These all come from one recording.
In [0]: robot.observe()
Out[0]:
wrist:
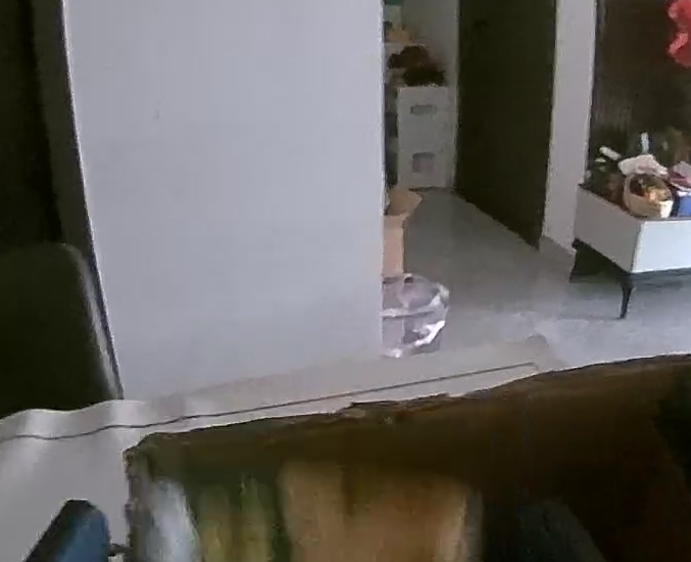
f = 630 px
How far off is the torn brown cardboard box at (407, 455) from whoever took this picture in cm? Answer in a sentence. The distance between the lens and the torn brown cardboard box at (407, 455) is 21.6 centimetres.
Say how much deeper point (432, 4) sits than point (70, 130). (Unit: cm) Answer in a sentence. The difference in camera distance, point (432, 4) minus point (70, 130), is 231.1 centimetres.
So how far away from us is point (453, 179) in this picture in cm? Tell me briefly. The range from the camera to point (453, 179) is 347.3 centimetres.
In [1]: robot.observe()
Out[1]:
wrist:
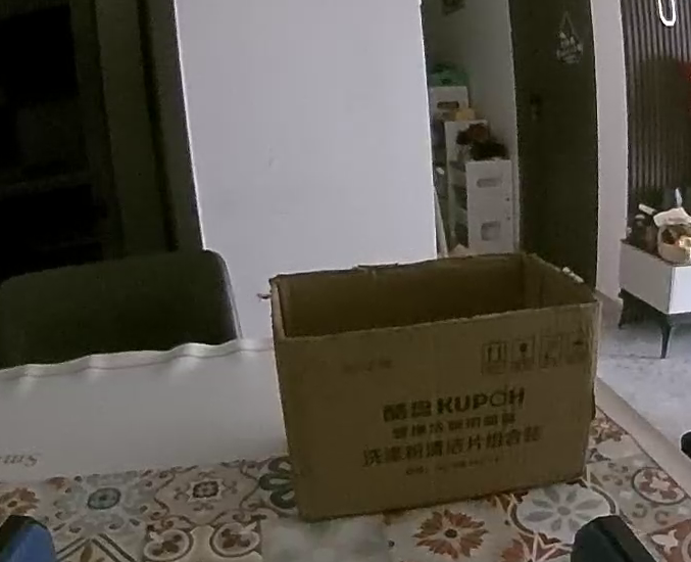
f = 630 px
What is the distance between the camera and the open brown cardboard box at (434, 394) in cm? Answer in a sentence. The distance between the lens and the open brown cardboard box at (434, 394) is 41.8 centimetres.
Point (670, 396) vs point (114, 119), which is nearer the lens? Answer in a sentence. Of point (670, 396) and point (114, 119), the lower depth value goes to point (114, 119).
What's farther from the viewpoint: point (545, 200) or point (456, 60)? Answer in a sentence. Between point (545, 200) and point (456, 60), the one lying at greater depth is point (456, 60).
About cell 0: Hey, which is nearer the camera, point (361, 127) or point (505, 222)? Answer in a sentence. Checking point (361, 127) against point (505, 222), the one with less depth is point (361, 127).
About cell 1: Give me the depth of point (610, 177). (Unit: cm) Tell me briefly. The z-distance from the camera to point (610, 177) is 259.7 centimetres.
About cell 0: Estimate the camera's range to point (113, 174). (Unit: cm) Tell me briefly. Point (113, 174) is at a depth of 112.3 centimetres.
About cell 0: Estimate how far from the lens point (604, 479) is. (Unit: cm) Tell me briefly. Point (604, 479) lies at roughly 25.1 centimetres from the camera.
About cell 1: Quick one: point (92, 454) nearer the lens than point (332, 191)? yes
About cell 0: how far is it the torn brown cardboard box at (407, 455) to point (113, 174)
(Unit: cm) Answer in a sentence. Measured in 3D, the distance from the torn brown cardboard box at (407, 455) to point (113, 174) is 105.1 centimetres.
